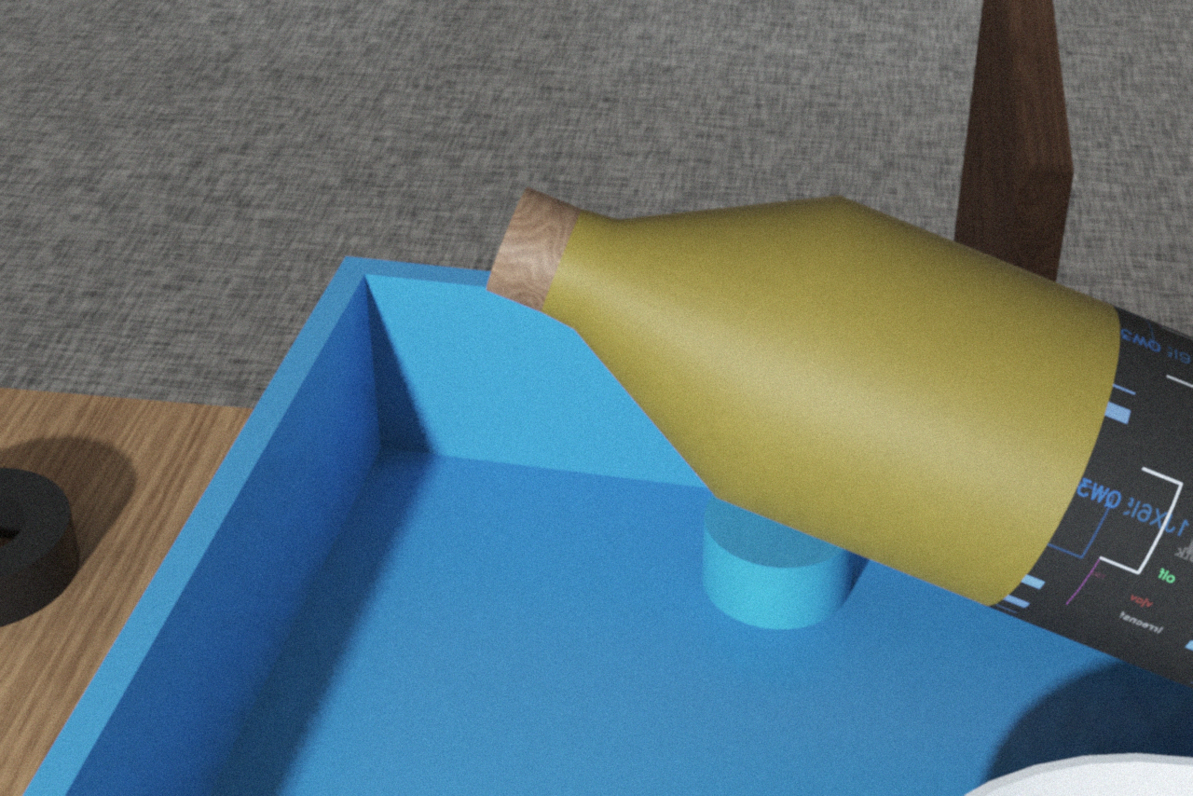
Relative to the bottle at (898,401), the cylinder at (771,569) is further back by 10.8 cm.
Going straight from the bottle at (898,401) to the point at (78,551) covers 29.4 cm.
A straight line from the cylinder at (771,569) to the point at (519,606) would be 8.2 cm long.
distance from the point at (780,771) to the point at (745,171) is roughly 224.8 cm
